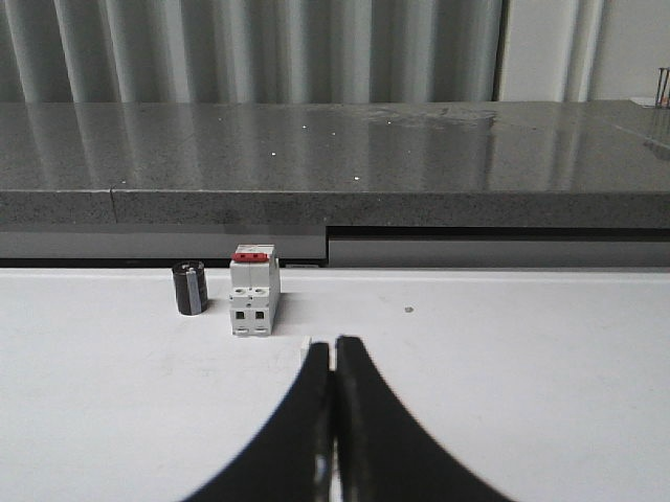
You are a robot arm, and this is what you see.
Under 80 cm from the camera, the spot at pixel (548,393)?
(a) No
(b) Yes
b
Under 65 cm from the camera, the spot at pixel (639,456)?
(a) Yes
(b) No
a
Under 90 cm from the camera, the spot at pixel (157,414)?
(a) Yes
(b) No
a
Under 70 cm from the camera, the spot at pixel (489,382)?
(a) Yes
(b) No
a
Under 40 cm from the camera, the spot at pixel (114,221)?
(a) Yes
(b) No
b
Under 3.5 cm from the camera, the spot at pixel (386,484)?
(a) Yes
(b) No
b
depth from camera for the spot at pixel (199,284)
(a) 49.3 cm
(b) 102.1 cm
a
